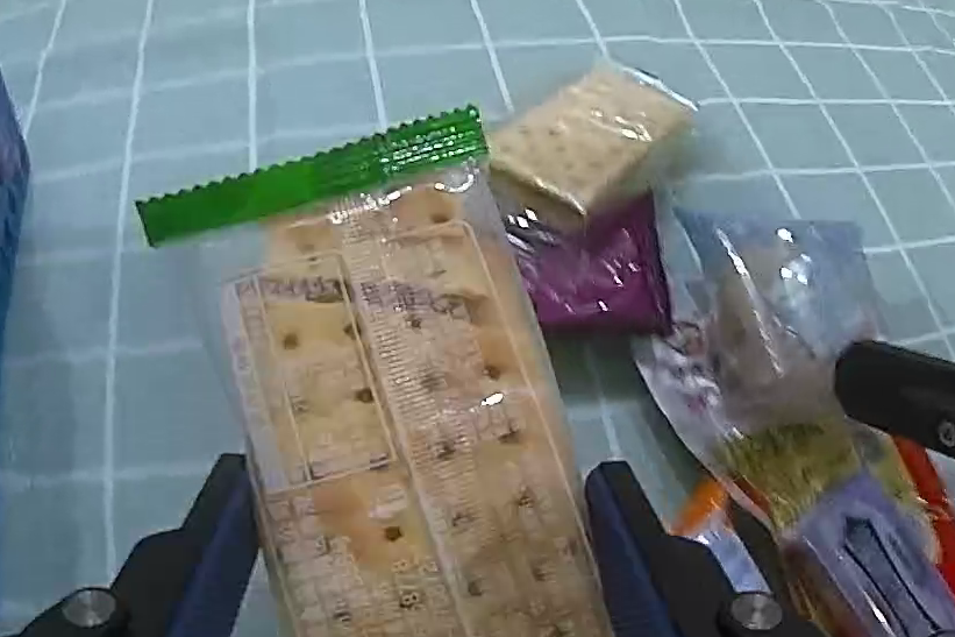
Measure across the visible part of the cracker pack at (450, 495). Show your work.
Actual size ≈ 5.4 cm
Opposite edges: (264, 550), (574, 459)
Size in pixels = √((574 − 264)² + (550 − 459)²) = 323 px
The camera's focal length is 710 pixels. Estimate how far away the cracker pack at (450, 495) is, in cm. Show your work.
Distance = focal length × actual size / size in pixels = 710 × 5.4 / 323 = 11.9 cm
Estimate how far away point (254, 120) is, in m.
0.25
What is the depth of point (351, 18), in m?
0.28
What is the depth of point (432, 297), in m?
0.13
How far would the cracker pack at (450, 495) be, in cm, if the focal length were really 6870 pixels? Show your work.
Distance = focal length × actual size / size in pixels = 6870 × 5.4 / 323 = 114.9 cm
